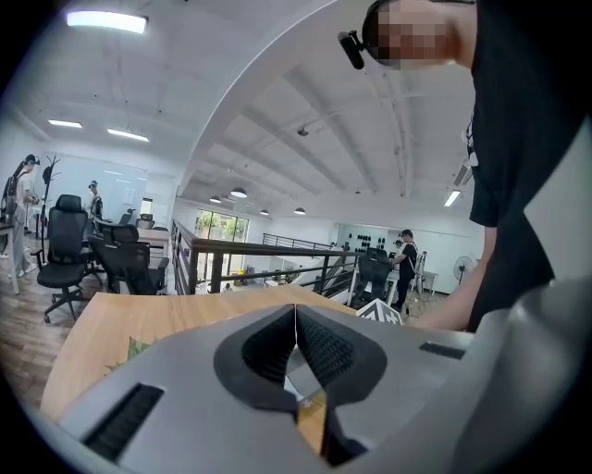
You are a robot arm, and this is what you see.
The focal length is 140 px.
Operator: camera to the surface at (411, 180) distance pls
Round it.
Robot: 3.6 m.
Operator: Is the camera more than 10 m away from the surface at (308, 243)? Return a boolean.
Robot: False
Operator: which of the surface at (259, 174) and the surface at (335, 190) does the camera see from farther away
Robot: The surface at (335, 190).
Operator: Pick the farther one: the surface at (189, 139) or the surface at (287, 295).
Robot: The surface at (189, 139).
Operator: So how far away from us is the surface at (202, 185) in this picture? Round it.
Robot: 5.5 m.
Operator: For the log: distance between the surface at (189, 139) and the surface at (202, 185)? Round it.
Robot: 2.7 m.
